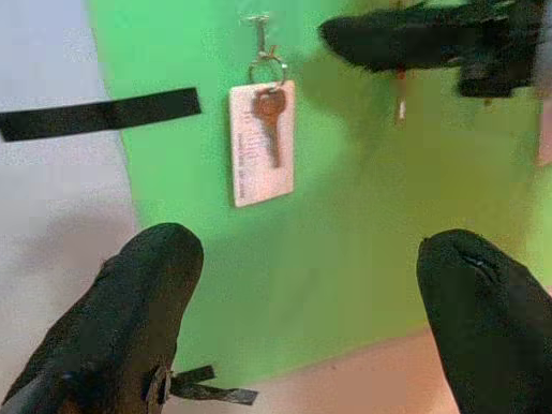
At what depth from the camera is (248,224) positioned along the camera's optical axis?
1.096 feet

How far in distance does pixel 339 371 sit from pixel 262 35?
0.332m

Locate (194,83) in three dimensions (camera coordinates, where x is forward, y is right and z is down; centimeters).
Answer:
(27.9, -5.2, -7.9)

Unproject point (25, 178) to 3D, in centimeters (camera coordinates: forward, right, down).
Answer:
(27.0, -15.8, -1.8)

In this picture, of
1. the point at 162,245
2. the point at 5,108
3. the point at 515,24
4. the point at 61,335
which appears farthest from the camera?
the point at 5,108

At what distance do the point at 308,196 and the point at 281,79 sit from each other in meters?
0.093

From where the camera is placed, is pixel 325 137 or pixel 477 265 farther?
pixel 325 137

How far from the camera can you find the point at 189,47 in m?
0.268

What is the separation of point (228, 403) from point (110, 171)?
25.6 centimetres

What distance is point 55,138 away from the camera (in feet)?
0.876

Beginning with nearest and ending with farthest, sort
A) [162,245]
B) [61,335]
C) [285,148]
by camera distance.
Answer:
[61,335], [162,245], [285,148]

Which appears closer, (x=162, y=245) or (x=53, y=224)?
(x=162, y=245)

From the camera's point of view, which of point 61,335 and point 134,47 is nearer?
point 61,335

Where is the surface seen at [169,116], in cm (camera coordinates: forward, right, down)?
(28.3, -6.9, -5.8)

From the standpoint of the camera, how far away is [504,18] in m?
0.200

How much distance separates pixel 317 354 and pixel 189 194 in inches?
8.46

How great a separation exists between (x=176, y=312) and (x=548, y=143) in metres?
0.435

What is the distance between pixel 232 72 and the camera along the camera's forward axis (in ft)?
0.927

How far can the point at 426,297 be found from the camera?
0.332ft

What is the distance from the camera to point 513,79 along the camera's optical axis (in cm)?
21.4

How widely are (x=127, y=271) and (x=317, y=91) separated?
0.833 feet

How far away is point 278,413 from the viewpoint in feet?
1.445

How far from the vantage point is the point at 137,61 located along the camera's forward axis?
26.3cm
